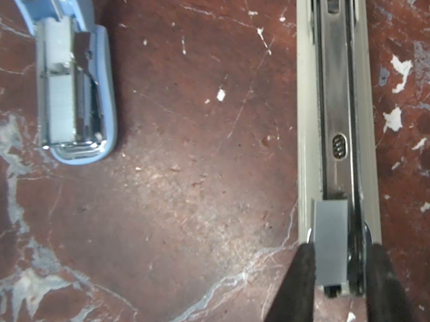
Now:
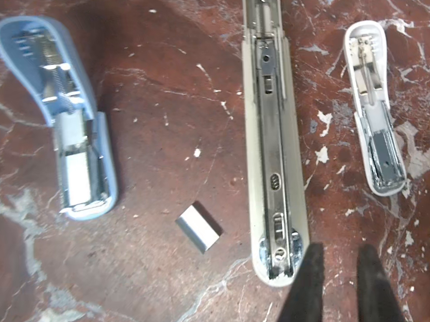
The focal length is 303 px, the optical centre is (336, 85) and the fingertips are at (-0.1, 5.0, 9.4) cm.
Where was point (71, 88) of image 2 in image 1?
out of view
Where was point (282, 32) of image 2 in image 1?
out of view
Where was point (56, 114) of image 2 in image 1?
[40, 20]
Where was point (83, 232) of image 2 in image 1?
[74, 180]
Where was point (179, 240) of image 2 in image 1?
[189, 209]
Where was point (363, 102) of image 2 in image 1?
out of view
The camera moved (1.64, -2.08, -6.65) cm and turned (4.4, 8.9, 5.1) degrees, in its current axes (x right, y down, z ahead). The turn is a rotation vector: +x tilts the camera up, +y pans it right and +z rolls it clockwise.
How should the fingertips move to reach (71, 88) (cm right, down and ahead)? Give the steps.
Match in image 1: out of view, so can't triangulate
Depth ≈ 17.4 cm
Right of the camera = (x - centre x) × depth / focal length = (71 - 336) × 17.4 / 303 = -15.2 cm
Down from the camera = (y - centre y) × depth / focal length = (88 - 85) × 17.4 / 303 = 0.2 cm
From the fingertips = (right, down, depth) - fingertips = (-15.2, 0.2, 17.4) - (-0.1, 5.0, 9.4) = (-15.1, -4.8, 8.0) cm
Is that point where the fingertips would close? no
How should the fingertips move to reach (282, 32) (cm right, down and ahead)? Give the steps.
Match in image 1: out of view, so can't triangulate
Depth ≈ 19.6 cm
Right of the camera ≈ -3.5 cm
Down from the camera ≈ -3.2 cm
From the fingertips = (right, down, depth) - fingertips = (-3.5, -3.2, 19.6) - (-0.1, 5.0, 9.4) = (-3.4, -8.2, 10.2) cm
Is that point where the fingertips would close? no
